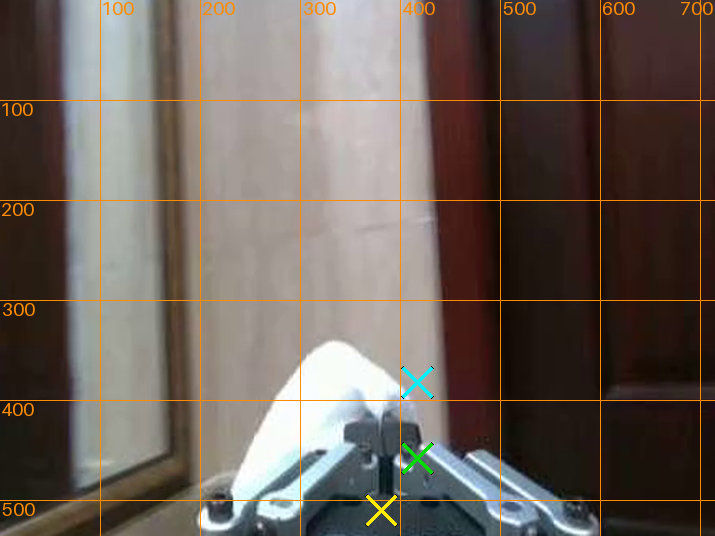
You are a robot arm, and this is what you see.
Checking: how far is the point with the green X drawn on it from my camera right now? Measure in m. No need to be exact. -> 0.16 m.
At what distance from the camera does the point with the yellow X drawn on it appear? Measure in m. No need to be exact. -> 0.14 m.
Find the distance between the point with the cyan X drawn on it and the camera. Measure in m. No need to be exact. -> 0.75 m.
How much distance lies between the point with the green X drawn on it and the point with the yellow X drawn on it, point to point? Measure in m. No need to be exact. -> 0.03 m.
